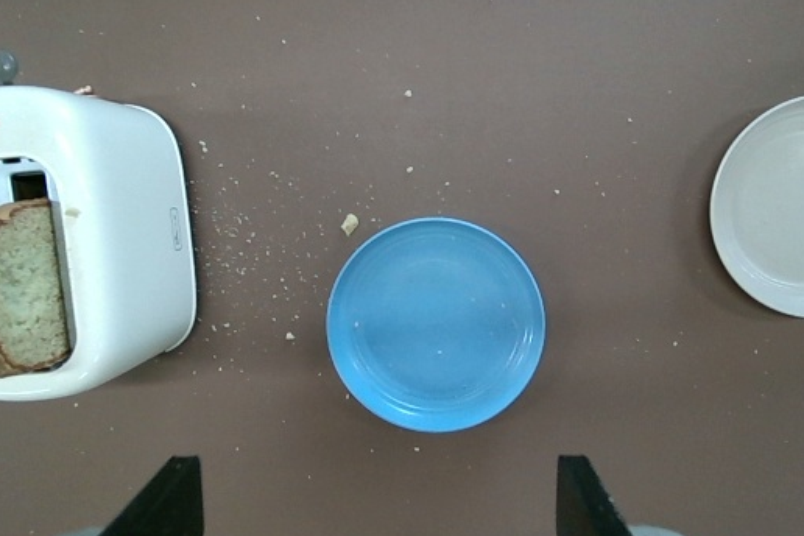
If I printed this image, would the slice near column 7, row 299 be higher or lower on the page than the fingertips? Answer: Higher.
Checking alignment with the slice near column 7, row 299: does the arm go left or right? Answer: Left.
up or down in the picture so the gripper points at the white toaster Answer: Up.
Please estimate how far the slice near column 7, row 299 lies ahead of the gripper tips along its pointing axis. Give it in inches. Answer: 8.1in.
